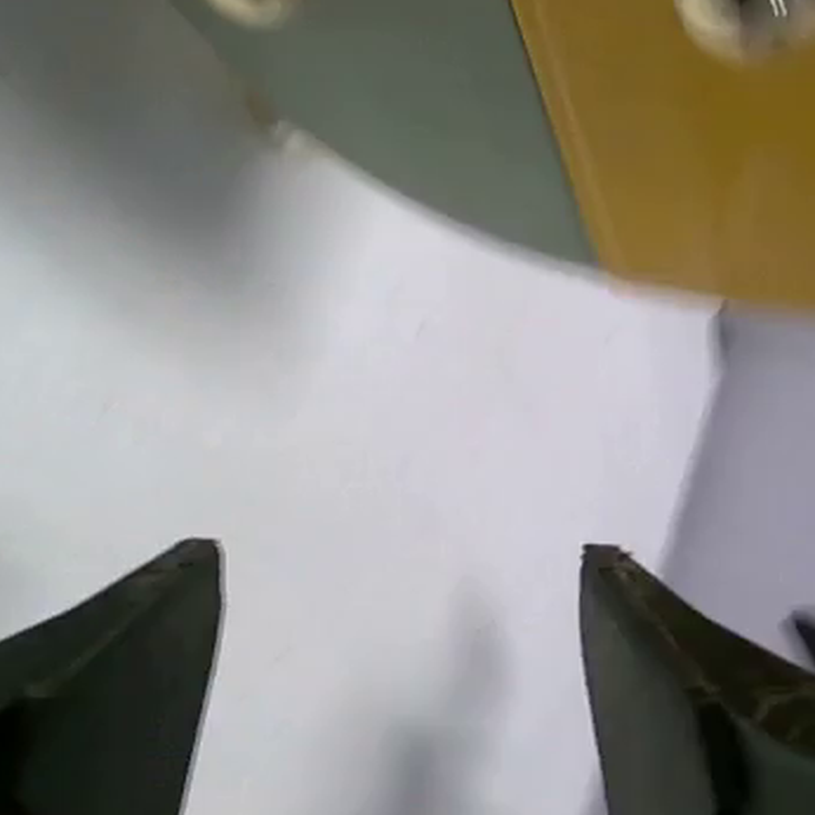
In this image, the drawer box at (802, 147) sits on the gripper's right.
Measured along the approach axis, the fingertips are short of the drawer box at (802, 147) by 2 inches.
